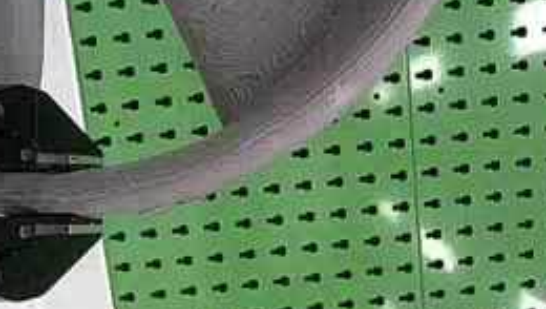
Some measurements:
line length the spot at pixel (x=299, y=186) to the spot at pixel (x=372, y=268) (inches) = 7
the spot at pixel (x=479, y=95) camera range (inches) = 28
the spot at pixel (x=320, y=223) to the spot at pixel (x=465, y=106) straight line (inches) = 11
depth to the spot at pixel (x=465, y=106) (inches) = 28
